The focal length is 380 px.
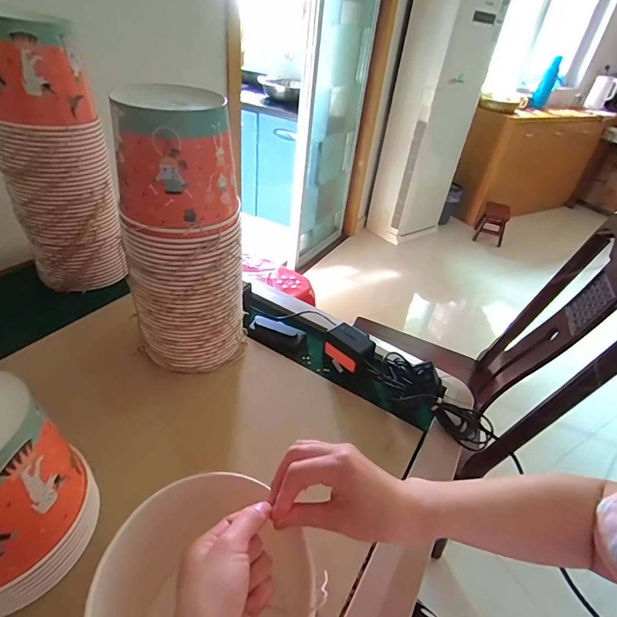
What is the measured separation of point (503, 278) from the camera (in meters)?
2.622

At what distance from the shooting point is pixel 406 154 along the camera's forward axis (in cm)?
237.6

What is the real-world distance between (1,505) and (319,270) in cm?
220.2

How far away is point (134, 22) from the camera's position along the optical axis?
113.7 centimetres

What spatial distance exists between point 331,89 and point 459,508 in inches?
81.03

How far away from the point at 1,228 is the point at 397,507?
0.973 m

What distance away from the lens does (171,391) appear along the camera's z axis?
0.830 m

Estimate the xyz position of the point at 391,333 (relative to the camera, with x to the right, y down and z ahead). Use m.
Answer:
(0.273, 0.081, 1.270)

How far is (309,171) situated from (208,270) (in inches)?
70.58

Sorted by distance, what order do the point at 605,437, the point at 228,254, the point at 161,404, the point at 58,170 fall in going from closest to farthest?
the point at 228,254
the point at 58,170
the point at 161,404
the point at 605,437

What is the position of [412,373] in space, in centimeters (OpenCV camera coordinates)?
(16.0, 10.1, 59.4)

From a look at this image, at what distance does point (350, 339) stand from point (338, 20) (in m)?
1.827

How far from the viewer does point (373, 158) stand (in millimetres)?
2691

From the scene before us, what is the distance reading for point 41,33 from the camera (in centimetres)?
54.4

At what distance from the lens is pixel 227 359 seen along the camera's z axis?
636 mm

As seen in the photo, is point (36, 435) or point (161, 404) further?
point (161, 404)

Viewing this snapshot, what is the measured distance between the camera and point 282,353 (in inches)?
26.79

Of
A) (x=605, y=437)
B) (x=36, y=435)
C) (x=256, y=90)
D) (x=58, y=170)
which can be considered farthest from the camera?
(x=256, y=90)

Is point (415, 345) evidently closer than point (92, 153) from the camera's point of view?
No

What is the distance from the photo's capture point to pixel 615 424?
1.888 meters

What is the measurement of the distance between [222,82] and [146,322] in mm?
1042

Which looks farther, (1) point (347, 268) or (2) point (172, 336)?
(1) point (347, 268)

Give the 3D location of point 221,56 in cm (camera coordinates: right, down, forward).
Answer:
(-27.2, -79.1, 120.7)
